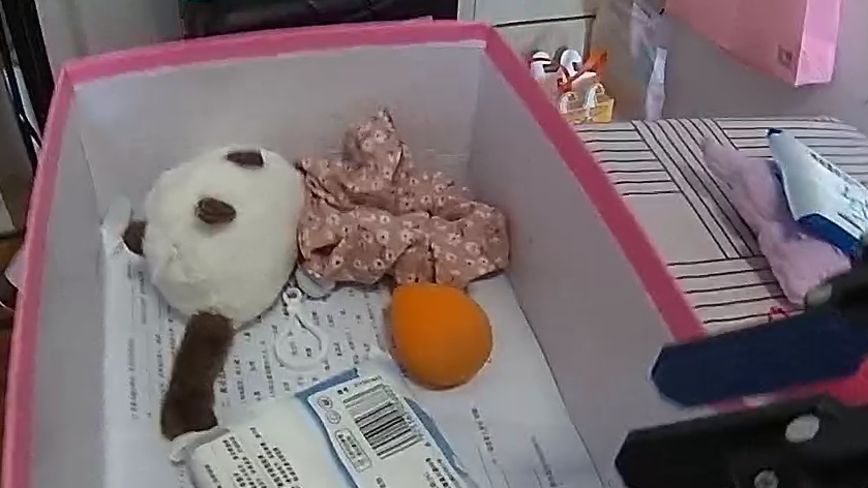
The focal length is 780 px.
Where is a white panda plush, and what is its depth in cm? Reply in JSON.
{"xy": [220, 231], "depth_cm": 31.4}
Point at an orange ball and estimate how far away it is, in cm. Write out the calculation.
Pixel: (442, 336)
Endpoints: (439, 284), (439, 390)
Size in pixels = 390 - 284 = 106 px
Real size ≈ 4.5 cm
Depth = focal length · real size / size in pixels = 780 · 4.5 / 106 = 33.1 cm
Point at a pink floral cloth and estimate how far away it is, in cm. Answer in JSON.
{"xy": [401, 210], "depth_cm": 36.4}
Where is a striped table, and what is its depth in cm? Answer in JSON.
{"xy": [691, 200], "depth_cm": 43.4}
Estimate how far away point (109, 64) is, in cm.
31.7
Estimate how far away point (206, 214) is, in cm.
30.6
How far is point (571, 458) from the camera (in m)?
0.312
